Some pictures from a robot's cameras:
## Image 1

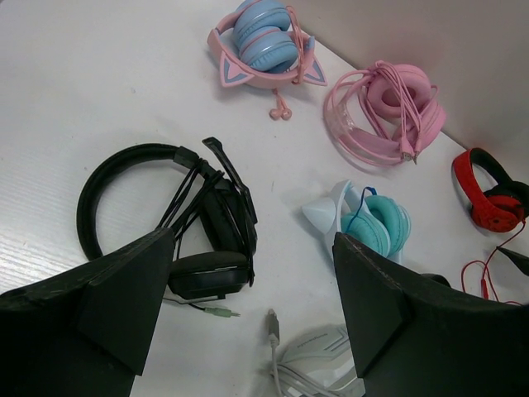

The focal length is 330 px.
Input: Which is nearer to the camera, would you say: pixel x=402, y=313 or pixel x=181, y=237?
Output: pixel x=402, y=313
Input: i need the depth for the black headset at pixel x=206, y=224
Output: 36.4 centimeters
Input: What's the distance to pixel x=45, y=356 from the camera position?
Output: 6.6 centimeters
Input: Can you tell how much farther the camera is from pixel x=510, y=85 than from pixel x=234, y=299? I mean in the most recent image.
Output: 19.1 centimeters
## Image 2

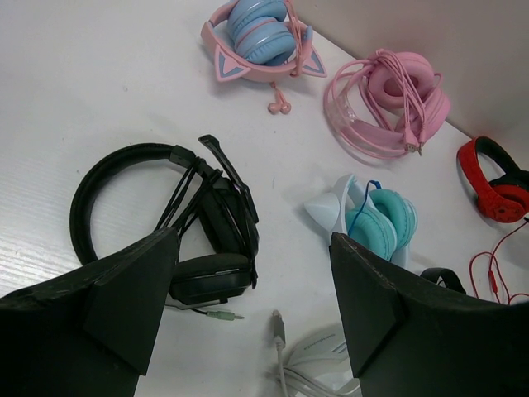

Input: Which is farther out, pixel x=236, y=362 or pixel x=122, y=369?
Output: pixel x=236, y=362
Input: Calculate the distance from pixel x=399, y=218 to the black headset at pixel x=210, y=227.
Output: 25.6 centimeters
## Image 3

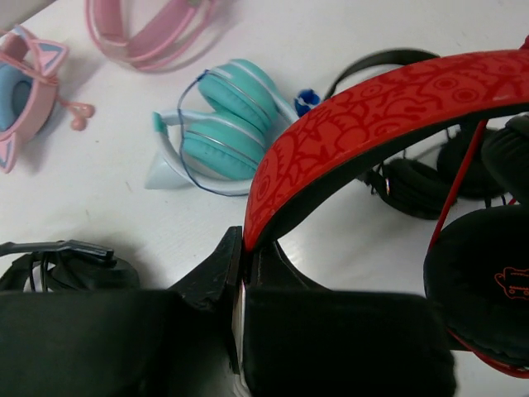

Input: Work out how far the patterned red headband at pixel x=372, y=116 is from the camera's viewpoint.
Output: 9.1 centimeters
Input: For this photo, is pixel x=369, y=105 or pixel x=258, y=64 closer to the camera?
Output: pixel x=369, y=105
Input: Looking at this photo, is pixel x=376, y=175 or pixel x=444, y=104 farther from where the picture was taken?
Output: pixel x=376, y=175
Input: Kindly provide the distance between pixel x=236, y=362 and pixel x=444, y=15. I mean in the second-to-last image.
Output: 58.0 centimeters
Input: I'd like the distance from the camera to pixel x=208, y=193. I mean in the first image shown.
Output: 34.7 centimeters
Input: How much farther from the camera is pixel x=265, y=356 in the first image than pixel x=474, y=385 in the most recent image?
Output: 8.6 centimeters
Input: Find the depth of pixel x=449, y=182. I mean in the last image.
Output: 29.1 centimeters
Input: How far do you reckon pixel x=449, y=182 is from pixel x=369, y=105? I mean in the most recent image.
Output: 24.0 centimeters
